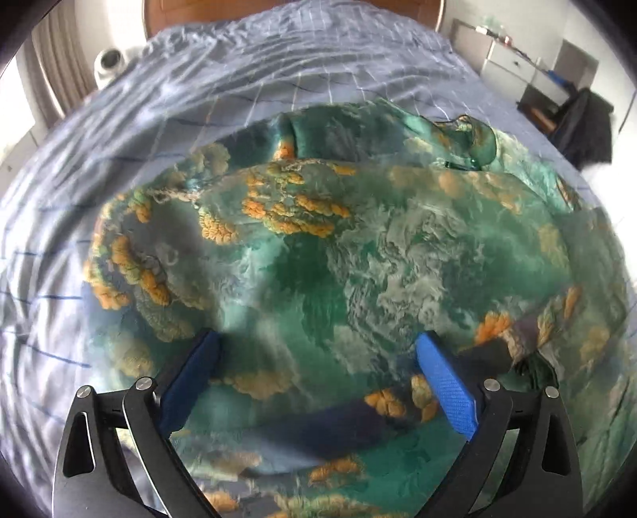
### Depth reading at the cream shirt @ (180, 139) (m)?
No cream shirt visible

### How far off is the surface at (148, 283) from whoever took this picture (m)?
0.108 metres

